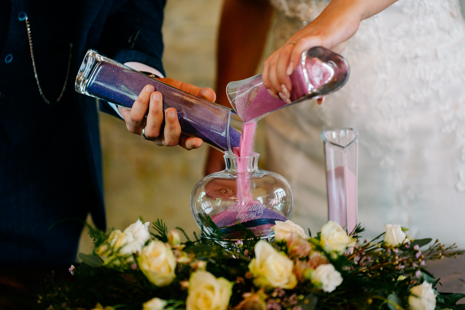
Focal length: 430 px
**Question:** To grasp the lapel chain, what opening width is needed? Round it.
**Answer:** 3 inches.

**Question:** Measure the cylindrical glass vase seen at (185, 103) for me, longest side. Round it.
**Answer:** 10 inches.

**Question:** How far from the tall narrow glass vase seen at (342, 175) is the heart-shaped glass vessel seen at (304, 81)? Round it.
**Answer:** 7 inches.

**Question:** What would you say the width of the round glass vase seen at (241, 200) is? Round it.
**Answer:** 5 inches.

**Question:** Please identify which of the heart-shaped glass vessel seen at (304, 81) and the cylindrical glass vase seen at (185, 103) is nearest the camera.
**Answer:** The heart-shaped glass vessel.

